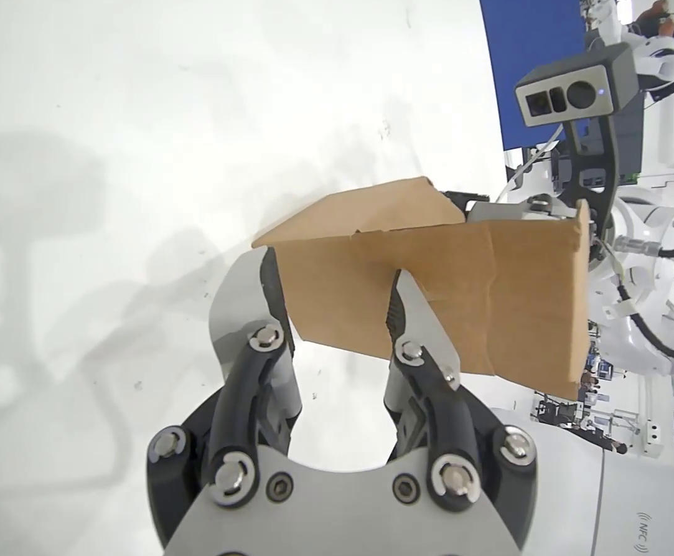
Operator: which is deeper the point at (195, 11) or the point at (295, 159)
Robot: The point at (295, 159).
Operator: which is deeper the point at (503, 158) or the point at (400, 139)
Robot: The point at (503, 158).
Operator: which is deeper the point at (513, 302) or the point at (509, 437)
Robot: The point at (513, 302).
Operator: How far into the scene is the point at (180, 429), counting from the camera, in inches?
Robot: 2.8 inches.
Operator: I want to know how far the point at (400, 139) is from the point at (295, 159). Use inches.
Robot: 5.9 inches.
